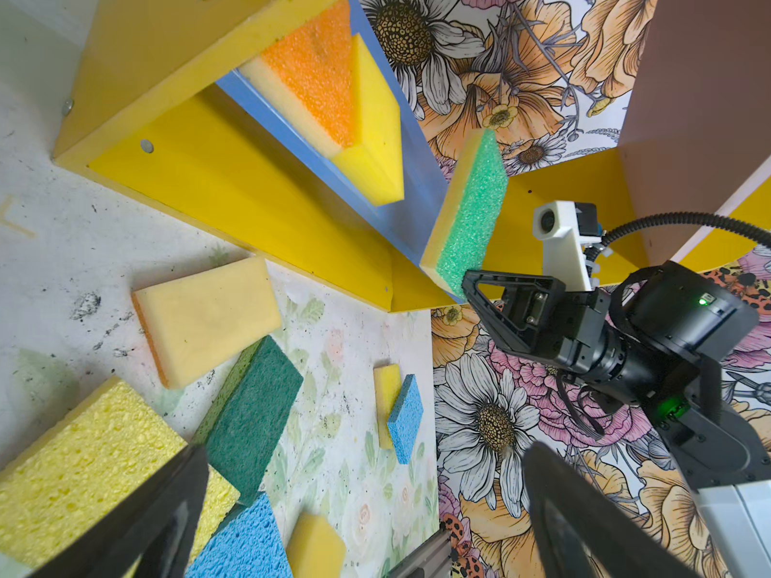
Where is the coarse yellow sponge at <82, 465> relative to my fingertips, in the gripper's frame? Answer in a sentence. Move 15.1 cm to the left, 7.4 cm down and 5.3 cm forward.
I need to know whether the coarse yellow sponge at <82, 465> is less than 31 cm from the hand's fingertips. Yep.
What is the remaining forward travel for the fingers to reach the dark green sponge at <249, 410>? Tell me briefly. About 14.5 cm along the axis.
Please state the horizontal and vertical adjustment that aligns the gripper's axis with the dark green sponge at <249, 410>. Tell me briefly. Move 10.0 cm to the left and 13.5 cm down.
